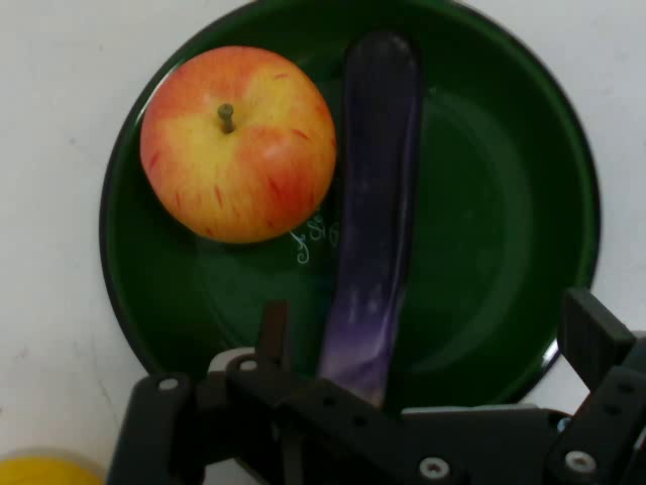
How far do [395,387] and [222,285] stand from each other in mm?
96

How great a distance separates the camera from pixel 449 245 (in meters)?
0.287

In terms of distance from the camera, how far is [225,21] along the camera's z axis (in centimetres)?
30.5

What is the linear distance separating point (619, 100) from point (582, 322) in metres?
0.175

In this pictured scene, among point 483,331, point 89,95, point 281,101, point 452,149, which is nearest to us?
point 281,101

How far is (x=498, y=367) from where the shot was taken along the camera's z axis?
25.6cm

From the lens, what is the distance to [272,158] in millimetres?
239

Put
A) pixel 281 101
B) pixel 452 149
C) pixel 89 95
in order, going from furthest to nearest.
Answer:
pixel 89 95
pixel 452 149
pixel 281 101

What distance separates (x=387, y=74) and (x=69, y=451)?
231 millimetres

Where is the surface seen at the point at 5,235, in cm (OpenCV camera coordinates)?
(-16.7, -0.3, 32.3)

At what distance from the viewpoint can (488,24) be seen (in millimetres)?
285

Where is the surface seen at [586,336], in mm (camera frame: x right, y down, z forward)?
(70, 25, 163)

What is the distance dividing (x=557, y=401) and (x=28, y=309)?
256 millimetres

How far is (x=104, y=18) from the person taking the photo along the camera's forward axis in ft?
1.149

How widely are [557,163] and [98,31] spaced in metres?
0.257

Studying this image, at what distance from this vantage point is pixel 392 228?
0.261 m

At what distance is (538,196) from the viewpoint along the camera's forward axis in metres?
0.280

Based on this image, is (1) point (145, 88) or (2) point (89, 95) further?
(2) point (89, 95)

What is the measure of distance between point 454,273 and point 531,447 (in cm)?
17.9

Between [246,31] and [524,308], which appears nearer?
[524,308]

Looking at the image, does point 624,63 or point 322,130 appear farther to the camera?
point 624,63

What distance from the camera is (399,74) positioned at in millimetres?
279

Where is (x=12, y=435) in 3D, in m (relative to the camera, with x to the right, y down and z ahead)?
(-0.150, 0.094, 0.296)
